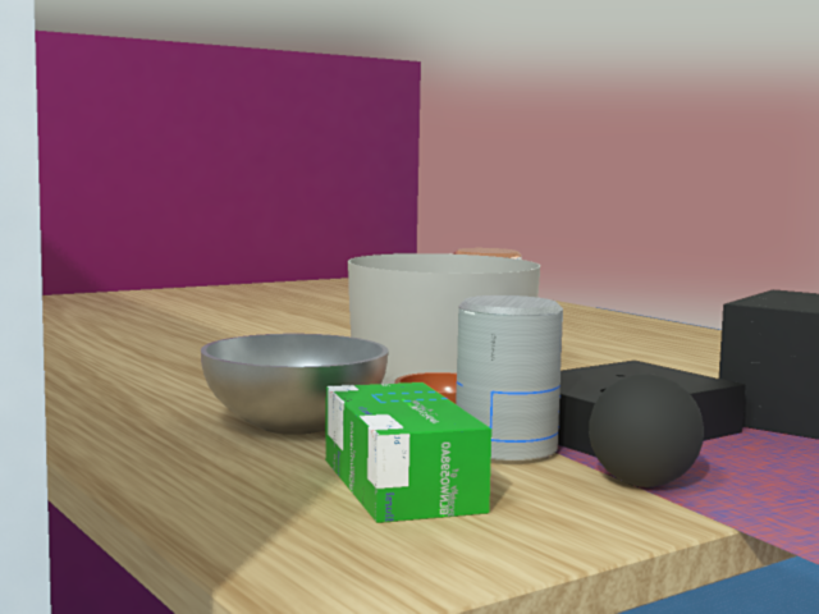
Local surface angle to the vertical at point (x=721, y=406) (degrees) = 0°
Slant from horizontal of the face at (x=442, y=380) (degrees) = 79°
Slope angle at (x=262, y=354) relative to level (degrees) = 76°
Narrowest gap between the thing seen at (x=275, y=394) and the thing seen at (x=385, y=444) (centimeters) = 3.0 centimeters
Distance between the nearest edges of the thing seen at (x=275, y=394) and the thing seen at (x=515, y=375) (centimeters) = 6.2 centimeters
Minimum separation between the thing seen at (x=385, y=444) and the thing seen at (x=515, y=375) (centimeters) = 2.5 centimeters
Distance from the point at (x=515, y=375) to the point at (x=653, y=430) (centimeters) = 10.8 centimeters
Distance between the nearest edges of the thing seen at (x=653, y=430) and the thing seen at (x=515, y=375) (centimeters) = 3.8 centimeters
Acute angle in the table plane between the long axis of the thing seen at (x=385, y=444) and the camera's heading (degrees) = 18°
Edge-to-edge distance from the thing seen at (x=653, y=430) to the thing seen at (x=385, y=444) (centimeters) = 8.4 centimeters
